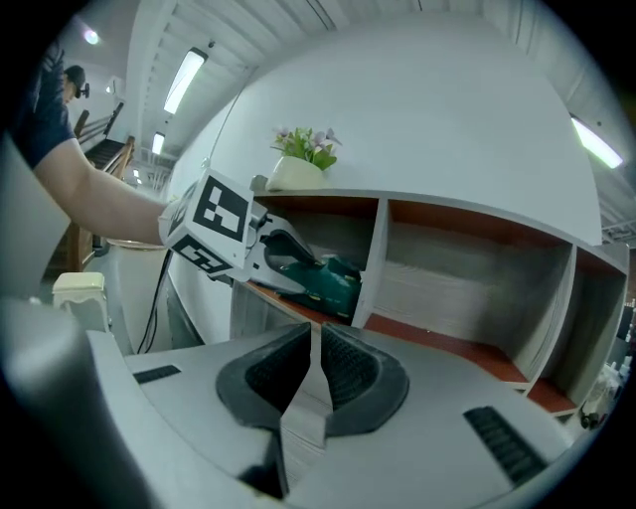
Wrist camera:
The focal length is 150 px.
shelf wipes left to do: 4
Question: Which is at a greater distance from the camera, the spot seen at (x=336, y=280) or the point at (x=261, y=307)? Reply in plain English.
Answer: Probably the point at (x=261, y=307).

Question: How far does the camera sit from the point at (x=391, y=321), in cm? Reply in plain English.
Answer: It's 26.9 cm away.

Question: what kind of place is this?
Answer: indoor room with white walls, like a workshop or lab

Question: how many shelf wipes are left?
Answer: 4 wipes

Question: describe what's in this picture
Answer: A wrist-camera view of a gripper holding a flat pale strip, with a second marker-tagged device by a person's arm reaching a dark green object in a shelf unit that has a potted plant on top.

Question: Could you estimate how far the point at (x=422, y=226) is from the camera, in cm? Reply in plain English.
Answer: Roughly 26.5 cm from the viewpoint.

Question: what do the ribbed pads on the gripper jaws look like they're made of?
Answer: black rubber or soft plastic

Question: What is the distance between the camera and the point at (x=399, y=321), in cm? Reply in plain English.
Answer: 27.2 cm or so.

